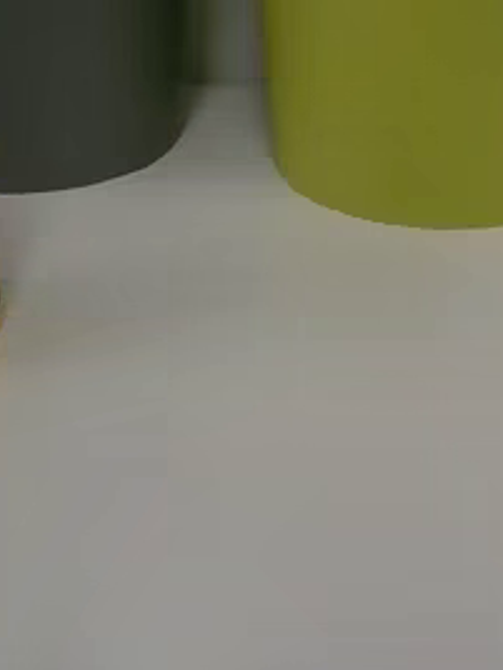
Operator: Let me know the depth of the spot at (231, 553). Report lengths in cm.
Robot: 28.4 centimeters
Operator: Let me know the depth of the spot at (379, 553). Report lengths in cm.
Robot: 28.4 centimeters
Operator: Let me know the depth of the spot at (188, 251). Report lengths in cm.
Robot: 43.4 centimeters
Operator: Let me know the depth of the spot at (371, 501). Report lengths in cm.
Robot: 30.2 centimeters
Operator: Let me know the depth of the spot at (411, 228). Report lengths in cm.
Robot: 45.5 centimeters
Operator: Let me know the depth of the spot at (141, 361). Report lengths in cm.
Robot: 36.3 centimeters
